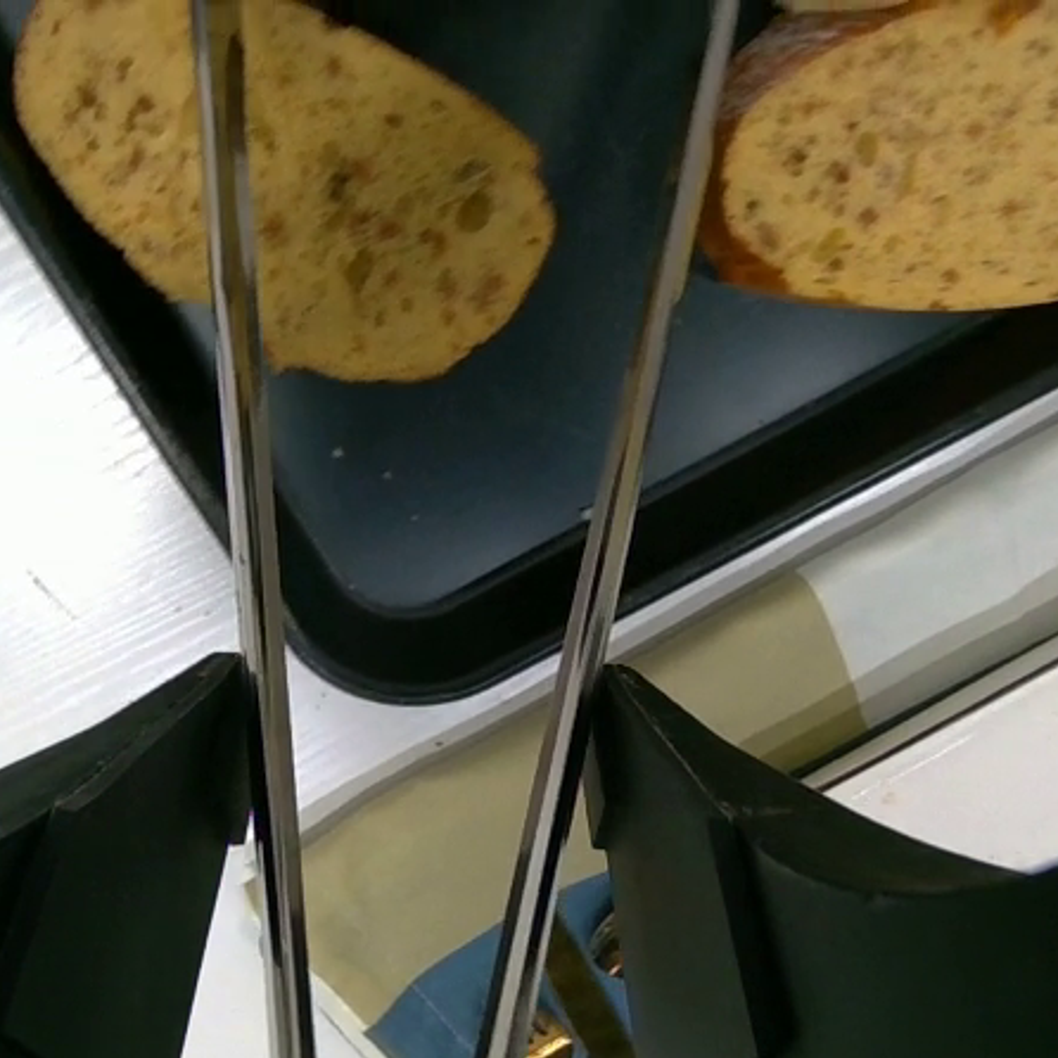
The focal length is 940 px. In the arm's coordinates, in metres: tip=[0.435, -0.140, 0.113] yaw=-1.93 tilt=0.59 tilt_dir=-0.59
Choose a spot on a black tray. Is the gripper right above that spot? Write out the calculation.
Black tray: at (435, 499)
Spot straight below the gripper: (377, 528)
Error right in the picture ≈ 0.015 m
Error up in the picture ≈ 0.008 m
Picture right, in the arm's axes = (cos(yaw), sin(yaw)) = (cos(-1.93), sin(-1.93)) = (-0.352, -0.936)
Picture up, in the arm's axes = (-sin(yaw), cos(yaw)) = (0.936, -0.352)
Move = error right × picture right + error up × picture up = 0.015 × (-0.352, -0.936) + 0.008 × (0.936, -0.352) = (0.002, -0.017) m
Target = tip + move = (0.435, -0.140) + (0.002, -0.017) = (0.437, -0.157) m
Distance to move = √(0.002² + (-0.017)²) = 0.017 m
Lined up (within 0.02 m)? 0.017 < 0.02, so yes
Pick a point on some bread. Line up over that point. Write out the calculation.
Bread: at (402, 214)
Spot straight below the gripper: (377, 528)
Error right in the picture ≈ 0.005 m
Error up in the picture ≈ 0.073 m
Picture right, in the arm's axes = (cos(yaw), sin(yaw)) = (cos(-1.93), sin(-1.93)) = (-0.352, -0.936)
Picture up, in the arm's axes = (-sin(yaw), cos(yaw)) = (0.936, -0.352)
Move = error right × picture right + error up × picture up = 0.005 × (-0.352, -0.936) + 0.073 × (0.936, -0.352) = (0.067, -0.030) m
Target = tip + move = (0.435, -0.140) + (0.067, -0.030) = (0.502, -0.170) m
Distance to move = √(0.067² + (-0.030)²) = 0.073 m
Already lined up (within 0.02 m)? 0.073 ≥ 0.02, so no
